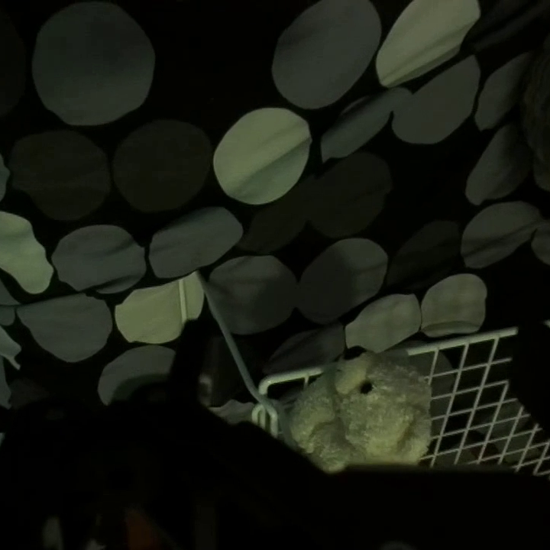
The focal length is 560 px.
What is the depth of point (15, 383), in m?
0.663
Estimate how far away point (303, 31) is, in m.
0.402
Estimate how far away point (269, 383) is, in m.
0.404
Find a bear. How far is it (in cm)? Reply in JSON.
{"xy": [364, 416], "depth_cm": 35.5}
